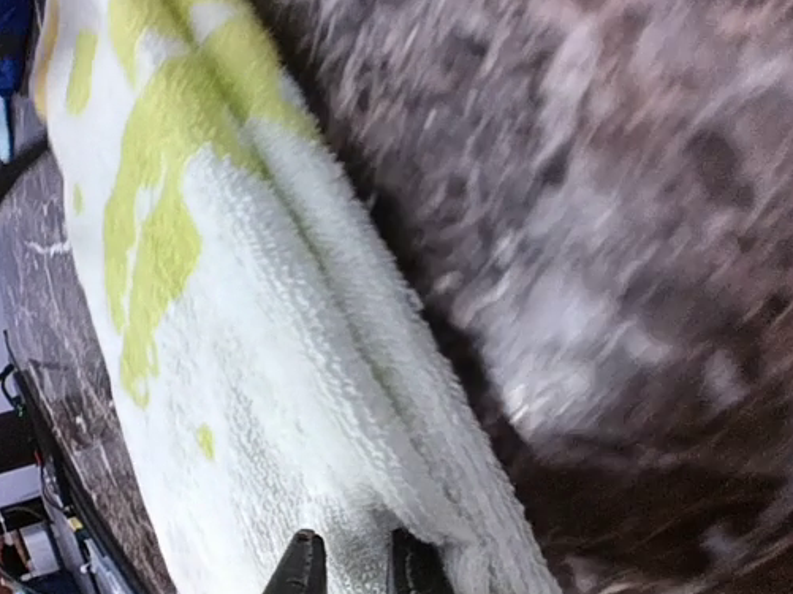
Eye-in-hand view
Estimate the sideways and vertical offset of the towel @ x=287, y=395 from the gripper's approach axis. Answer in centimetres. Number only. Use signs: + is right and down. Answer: (-1.3, -2.8)
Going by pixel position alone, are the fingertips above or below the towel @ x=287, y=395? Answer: below
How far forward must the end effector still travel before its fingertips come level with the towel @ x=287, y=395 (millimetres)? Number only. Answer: 14
